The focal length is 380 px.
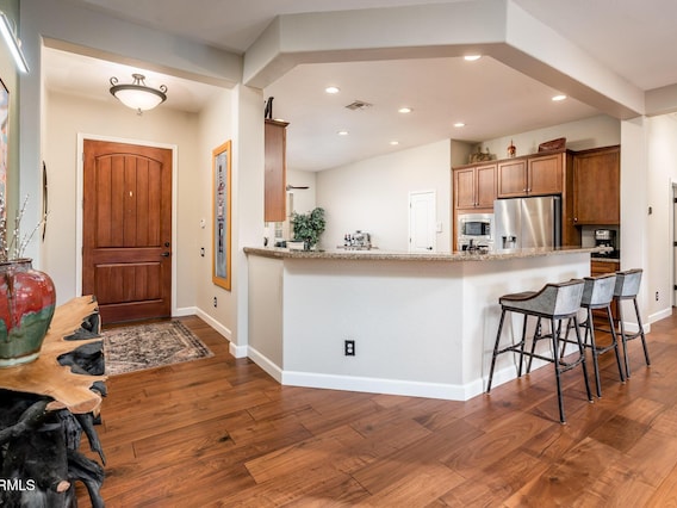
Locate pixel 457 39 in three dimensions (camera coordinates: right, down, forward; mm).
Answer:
(803, -1451, 2598)

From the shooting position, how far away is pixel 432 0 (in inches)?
102

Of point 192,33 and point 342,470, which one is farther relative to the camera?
point 192,33

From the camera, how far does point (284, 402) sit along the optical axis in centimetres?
258

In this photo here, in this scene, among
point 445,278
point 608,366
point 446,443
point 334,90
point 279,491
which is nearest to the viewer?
point 279,491

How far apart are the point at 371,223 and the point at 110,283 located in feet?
16.4

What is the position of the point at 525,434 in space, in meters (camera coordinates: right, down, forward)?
(1.06, 1.03, 2.19)

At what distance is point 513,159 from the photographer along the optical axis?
566 cm

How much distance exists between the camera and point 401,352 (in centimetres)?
272

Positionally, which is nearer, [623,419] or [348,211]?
[623,419]

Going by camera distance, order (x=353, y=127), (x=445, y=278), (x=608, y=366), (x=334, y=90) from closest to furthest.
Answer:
1. (x=445, y=278)
2. (x=608, y=366)
3. (x=334, y=90)
4. (x=353, y=127)

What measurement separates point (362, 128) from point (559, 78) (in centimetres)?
294

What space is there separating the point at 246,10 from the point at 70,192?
10.1 ft

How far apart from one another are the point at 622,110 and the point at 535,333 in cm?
287

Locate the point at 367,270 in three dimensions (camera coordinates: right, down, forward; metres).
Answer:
(0.21, 0.12, 2.74)

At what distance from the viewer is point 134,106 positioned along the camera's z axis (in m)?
3.54

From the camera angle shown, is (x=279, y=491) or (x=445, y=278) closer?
(x=279, y=491)

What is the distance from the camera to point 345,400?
262 centimetres

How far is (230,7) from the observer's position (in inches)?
105

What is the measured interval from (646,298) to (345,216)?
18.2 feet

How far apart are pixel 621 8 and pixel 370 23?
1.79 metres

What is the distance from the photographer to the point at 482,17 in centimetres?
259

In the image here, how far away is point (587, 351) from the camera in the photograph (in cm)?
371
